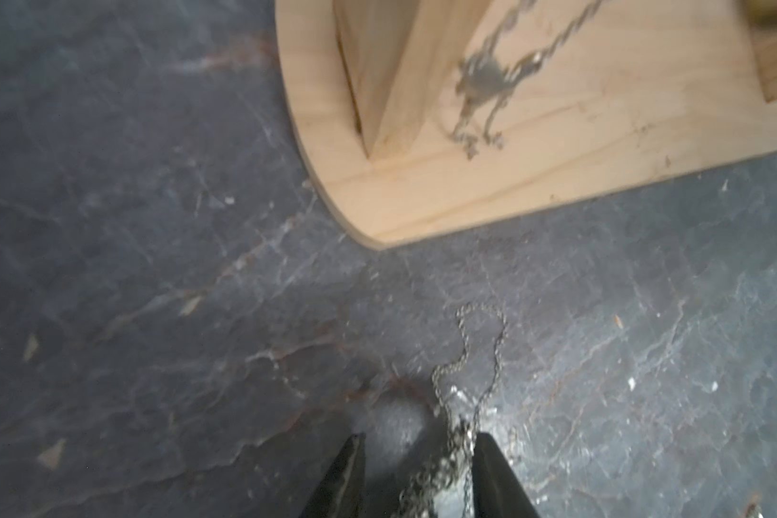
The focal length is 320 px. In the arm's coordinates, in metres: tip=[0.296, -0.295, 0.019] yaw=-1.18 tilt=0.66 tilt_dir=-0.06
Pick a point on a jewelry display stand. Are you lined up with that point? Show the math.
Jewelry display stand: at (645, 105)
Going straight down, the gripper lands at: (409, 448)
Gap right in the picture ≈ 0.098 m
Gap up in the picture ≈ 0.121 m
Picture right, in the arm's axes = (cos(yaw), sin(yaw)) = (cos(-1.18), sin(-1.18)) = (0.381, -0.925)
Picture up, in the arm's axes = (-sin(yaw), cos(yaw)) = (0.925, 0.381)
Move = gap right × picture right + gap up × picture up = 0.098 × (0.381, -0.925) + 0.121 × (0.925, 0.381) = (0.149, -0.045) m
New position = tip + move = (0.296, -0.295) + (0.149, -0.045) = (0.445, -0.340) m
Length of the move = √(0.149² + (-0.045)²) = 0.156 m
Lined up (within 0.02 m)? 0.156 ≥ 0.02, so no
